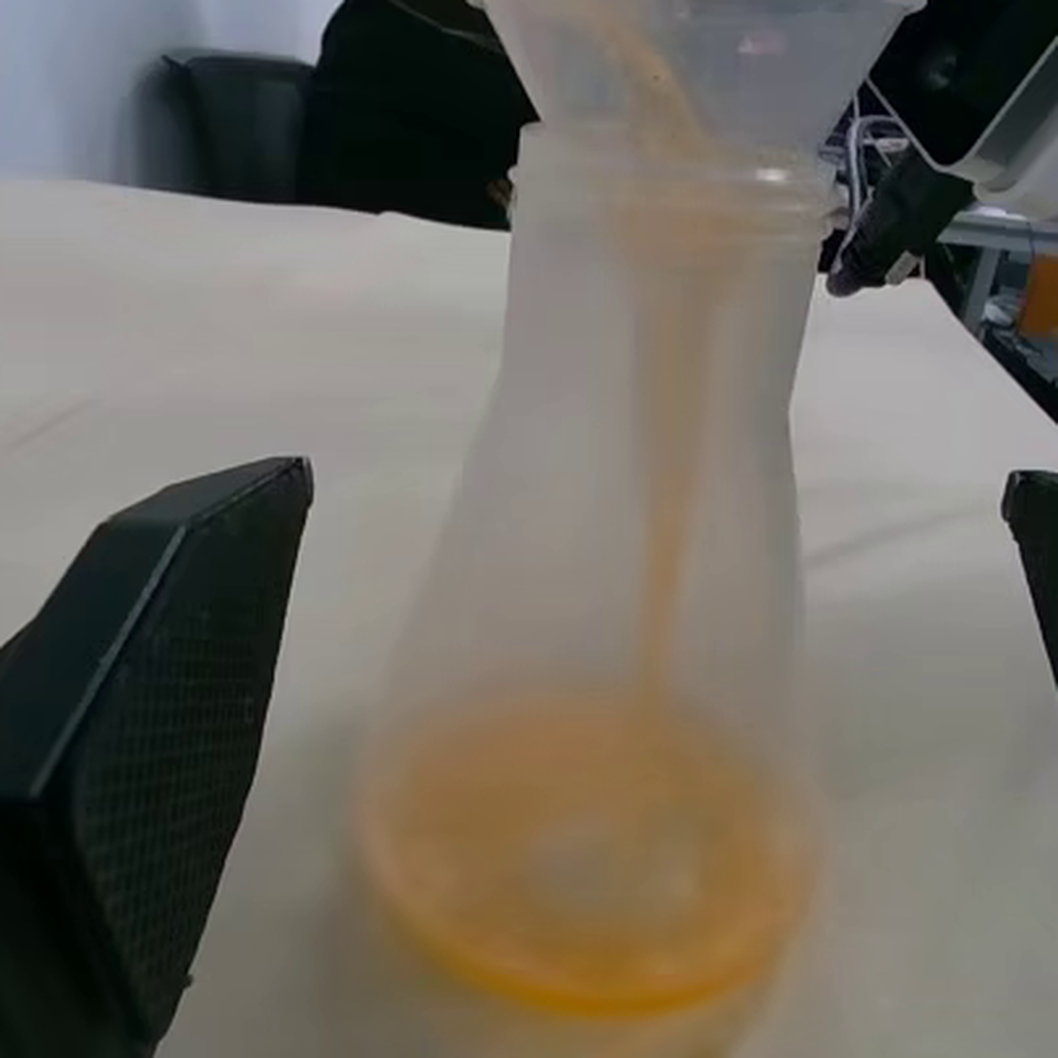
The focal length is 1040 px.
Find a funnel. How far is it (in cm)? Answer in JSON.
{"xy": [696, 64], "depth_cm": 12.1}
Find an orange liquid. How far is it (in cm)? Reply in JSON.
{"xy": [531, 899], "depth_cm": 17.8}
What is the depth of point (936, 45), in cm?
17.6
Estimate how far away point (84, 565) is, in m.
0.071
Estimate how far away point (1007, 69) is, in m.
0.165
